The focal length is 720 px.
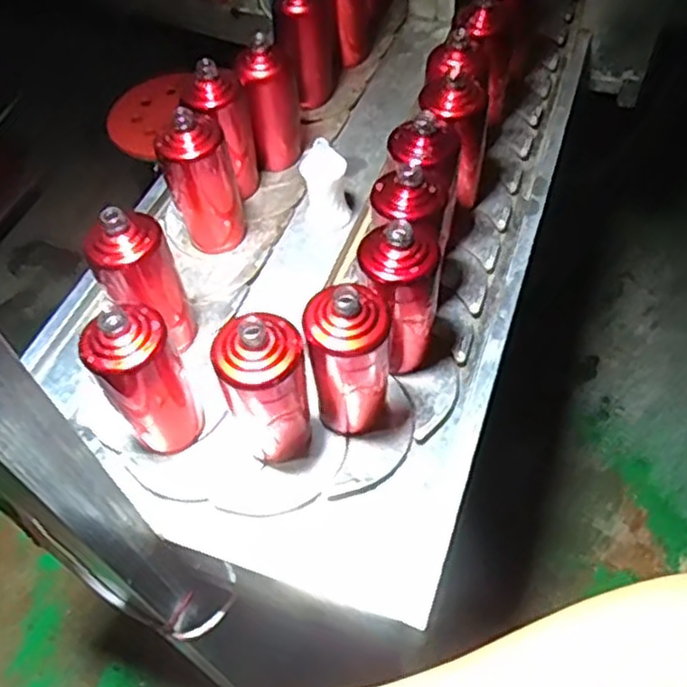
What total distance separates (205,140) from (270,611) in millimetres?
569

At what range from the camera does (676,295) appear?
6.143 feet

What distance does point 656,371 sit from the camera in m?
1.641

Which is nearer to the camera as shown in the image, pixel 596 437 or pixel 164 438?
pixel 164 438

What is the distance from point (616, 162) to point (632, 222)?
169 mm

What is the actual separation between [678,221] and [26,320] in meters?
1.786

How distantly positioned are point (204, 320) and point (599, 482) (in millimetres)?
979

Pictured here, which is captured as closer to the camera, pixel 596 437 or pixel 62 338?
pixel 62 338

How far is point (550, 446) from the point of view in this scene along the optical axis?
1534 millimetres

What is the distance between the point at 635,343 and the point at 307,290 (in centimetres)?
104.9

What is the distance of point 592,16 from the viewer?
1.442 meters

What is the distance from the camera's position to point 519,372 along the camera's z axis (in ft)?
5.337

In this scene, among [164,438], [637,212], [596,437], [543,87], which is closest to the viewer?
[164,438]

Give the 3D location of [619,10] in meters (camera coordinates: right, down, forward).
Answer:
(0.548, -0.661, 1.420)

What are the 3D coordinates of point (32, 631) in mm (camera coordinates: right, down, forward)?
(-610, 565, 1405)

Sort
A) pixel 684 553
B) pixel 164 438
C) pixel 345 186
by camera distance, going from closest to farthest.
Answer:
pixel 164 438 < pixel 345 186 < pixel 684 553

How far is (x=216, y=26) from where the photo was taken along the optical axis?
1512 millimetres

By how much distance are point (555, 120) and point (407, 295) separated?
1.637 ft

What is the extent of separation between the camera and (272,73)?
97.0 centimetres

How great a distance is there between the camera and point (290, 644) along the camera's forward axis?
2.796 feet

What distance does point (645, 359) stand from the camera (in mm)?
1664

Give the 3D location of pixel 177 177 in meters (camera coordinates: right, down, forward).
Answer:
(-0.206, -0.206, 0.888)

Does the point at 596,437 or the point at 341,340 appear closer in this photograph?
the point at 341,340
